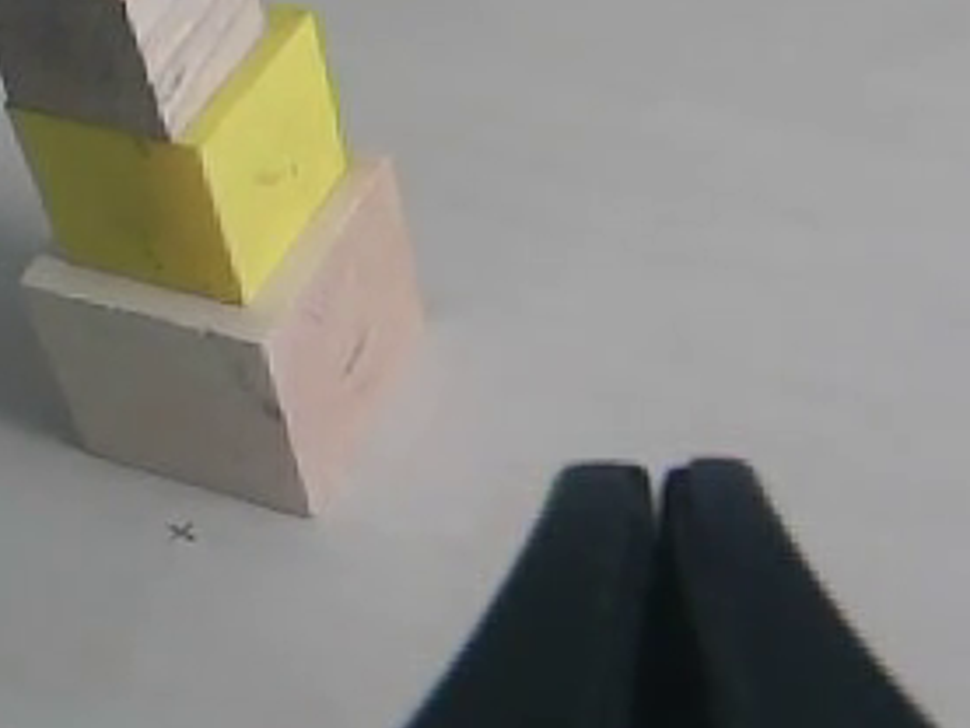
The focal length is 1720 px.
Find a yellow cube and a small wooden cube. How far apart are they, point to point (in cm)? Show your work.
Yellow cube: pixel (201, 211), depth ≈ 45.6 cm
Small wooden cube: pixel (131, 54), depth ≈ 42.1 cm
Difference across the image ≈ 4.1 cm
Depth difference = 45.6 − 42.1 = 3.5 cm
Total distance = √(difference across the image² + depth difference²) = √(4.1² + 3.5²) = 5.4 cm
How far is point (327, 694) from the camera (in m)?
0.48
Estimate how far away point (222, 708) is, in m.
0.47
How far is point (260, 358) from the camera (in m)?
0.47
